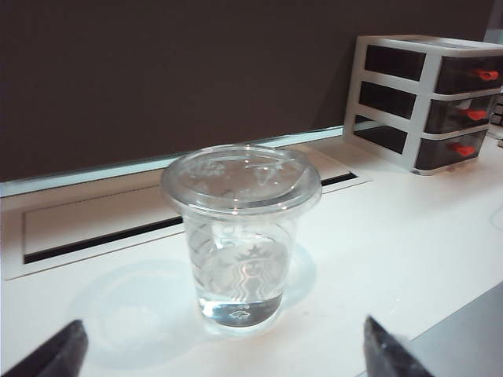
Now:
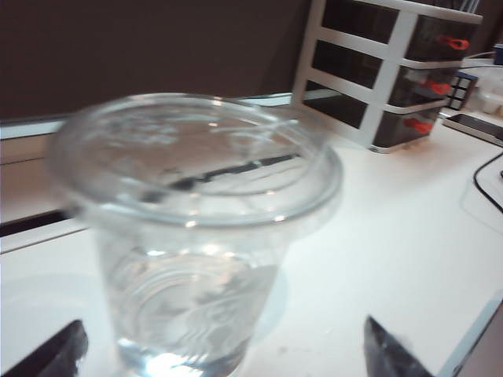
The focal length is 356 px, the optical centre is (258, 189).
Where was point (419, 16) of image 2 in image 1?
[442, 57]
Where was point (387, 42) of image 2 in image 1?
[418, 79]
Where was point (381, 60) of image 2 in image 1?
[414, 95]
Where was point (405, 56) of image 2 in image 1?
[434, 90]
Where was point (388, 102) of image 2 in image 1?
[424, 130]
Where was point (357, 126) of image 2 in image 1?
[401, 152]
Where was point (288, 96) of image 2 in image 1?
[341, 129]
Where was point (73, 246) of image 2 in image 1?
[172, 243]
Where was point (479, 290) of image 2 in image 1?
[482, 285]
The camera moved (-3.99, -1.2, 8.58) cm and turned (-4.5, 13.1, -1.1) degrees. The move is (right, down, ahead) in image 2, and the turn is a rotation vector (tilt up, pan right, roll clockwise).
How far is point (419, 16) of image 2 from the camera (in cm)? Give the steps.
In image 1: (442, 57)
Lens distortion: small
Corrected for the turn = (442, 57) rotated by (4.5, -13.1, 1.1) degrees = (355, 40)
Parallax in x = 355 - 419 = -64 px
Pixels from centre = 355 - 258 = 97 px
Depth = (focal length * move right - pixels from centre * move ahead) / parallax = (356 * (-3.99) - 97 * 8.58) / (-64) = (-1420.44 - 832.26) / (-64) = -2252.7 / (-64) = 35.2 cm
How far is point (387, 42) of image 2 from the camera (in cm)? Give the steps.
In image 1: (418, 79)
Lens distortion: small
Corrected for the turn = (418, 79) rotated by (4.5, -13.1, 1.1) degrees = (333, 59)
Parallax in x = 333 - 387 = -54 px
Pixels from centre = 333 - 258 = 75 px
Depth = (focal length * move right - pixels from centre * move ahead) / parallax = (356 * (-3.99) - 75 * 8.58) / (-54) = (-1420.44 - 643.5) / (-54) = -2063.94 / (-54) = 38.2 cm
